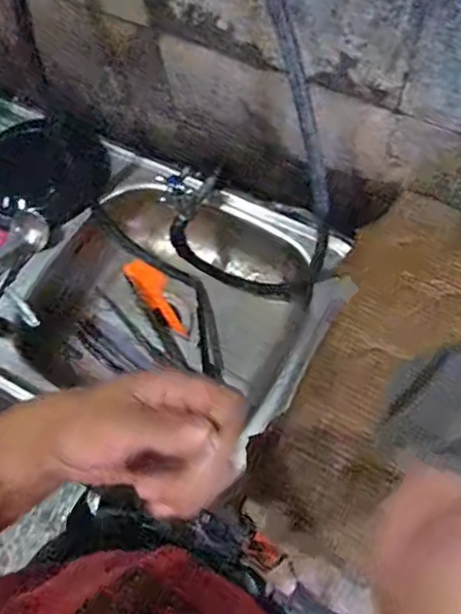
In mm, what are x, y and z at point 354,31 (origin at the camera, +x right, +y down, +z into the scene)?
(117, -258, 478)

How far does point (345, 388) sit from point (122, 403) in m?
0.253

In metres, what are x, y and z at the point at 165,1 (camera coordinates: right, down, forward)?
(-0.070, -0.337, 0.570)

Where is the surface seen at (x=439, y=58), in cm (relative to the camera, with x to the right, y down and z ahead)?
(18.7, -22.2, 45.2)

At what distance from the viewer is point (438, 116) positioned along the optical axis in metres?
0.506

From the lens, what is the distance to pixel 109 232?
0.851 meters

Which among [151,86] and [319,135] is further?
[151,86]

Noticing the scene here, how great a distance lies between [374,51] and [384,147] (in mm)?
115

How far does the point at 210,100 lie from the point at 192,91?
29mm

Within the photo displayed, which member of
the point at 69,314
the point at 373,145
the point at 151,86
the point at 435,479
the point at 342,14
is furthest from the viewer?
the point at 69,314

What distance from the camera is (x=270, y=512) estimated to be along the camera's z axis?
473 mm

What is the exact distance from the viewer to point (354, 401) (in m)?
0.498

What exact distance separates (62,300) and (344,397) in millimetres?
477

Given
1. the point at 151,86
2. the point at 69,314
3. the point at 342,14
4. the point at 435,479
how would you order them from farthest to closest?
the point at 69,314 → the point at 151,86 → the point at 342,14 → the point at 435,479

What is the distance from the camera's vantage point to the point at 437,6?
0.417 metres

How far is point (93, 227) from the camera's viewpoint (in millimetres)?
828

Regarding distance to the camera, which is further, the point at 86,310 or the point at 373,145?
the point at 86,310

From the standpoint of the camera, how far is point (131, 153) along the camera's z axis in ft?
2.762

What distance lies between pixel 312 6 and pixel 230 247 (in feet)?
1.391

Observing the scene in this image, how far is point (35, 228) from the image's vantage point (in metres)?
0.778

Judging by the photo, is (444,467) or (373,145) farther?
(373,145)

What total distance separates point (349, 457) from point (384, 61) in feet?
1.218

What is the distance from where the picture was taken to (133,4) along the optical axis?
0.601 metres
